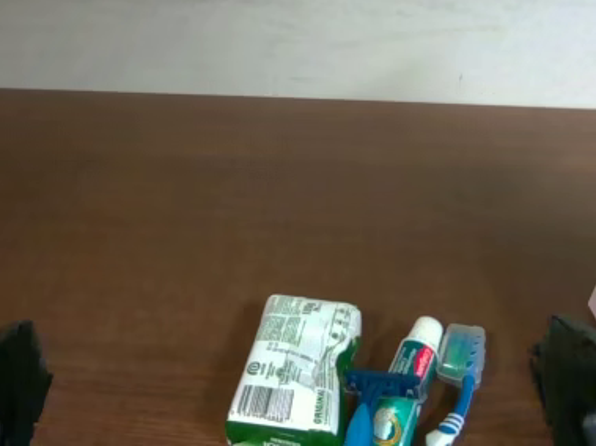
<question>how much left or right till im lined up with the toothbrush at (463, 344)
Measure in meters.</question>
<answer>0.096 meters to the right</answer>
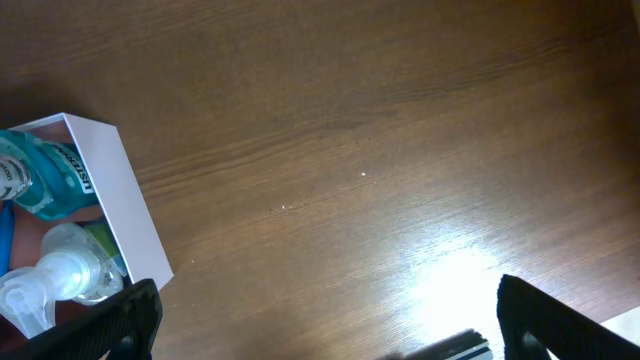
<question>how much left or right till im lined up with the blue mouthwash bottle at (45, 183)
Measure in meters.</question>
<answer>0.209 meters to the left</answer>
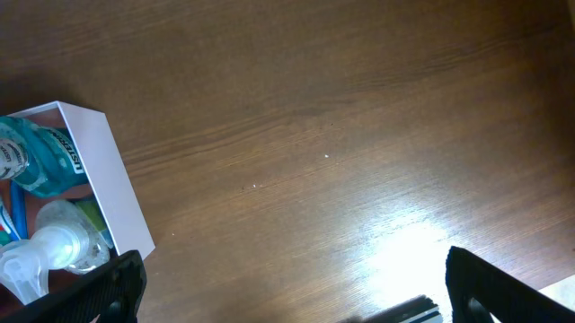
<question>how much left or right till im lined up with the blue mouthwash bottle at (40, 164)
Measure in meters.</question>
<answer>0.209 meters to the left</answer>
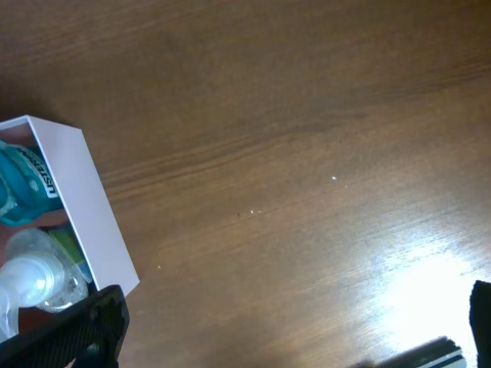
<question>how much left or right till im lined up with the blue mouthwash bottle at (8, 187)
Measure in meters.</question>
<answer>0.209 meters to the left</answer>
